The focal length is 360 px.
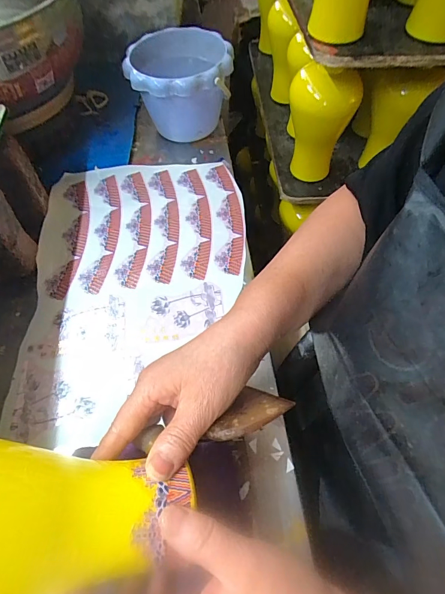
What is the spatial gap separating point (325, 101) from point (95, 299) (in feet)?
1.361

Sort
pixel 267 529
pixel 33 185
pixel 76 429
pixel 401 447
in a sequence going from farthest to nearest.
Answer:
pixel 33 185, pixel 76 429, pixel 267 529, pixel 401 447

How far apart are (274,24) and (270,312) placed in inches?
25.38

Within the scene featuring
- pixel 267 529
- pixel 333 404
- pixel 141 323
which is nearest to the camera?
pixel 333 404

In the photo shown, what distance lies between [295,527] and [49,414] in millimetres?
256

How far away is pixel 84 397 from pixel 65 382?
1.08 inches

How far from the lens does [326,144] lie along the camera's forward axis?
0.581 metres

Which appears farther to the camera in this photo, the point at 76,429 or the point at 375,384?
the point at 76,429

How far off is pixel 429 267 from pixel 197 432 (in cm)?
17.4

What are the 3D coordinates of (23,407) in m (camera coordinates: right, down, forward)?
(-0.204, 0.113, 0.369)

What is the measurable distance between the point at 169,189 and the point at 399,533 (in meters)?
0.475

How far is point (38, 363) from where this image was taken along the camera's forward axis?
1.282ft

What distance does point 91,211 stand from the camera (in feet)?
1.695

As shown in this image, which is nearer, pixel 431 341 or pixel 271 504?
pixel 431 341

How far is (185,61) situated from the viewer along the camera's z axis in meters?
0.583

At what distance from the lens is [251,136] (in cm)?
114.6

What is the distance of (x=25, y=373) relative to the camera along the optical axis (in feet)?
1.266

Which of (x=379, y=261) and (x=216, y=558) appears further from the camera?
(x=379, y=261)

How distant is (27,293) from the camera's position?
442mm

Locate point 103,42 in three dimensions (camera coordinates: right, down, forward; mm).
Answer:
(-224, -479, 678)

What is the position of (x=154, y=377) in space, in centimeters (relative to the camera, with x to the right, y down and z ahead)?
(-4.8, 5.7, 25.6)

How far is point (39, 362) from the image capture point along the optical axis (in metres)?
0.391

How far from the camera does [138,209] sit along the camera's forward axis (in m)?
0.516
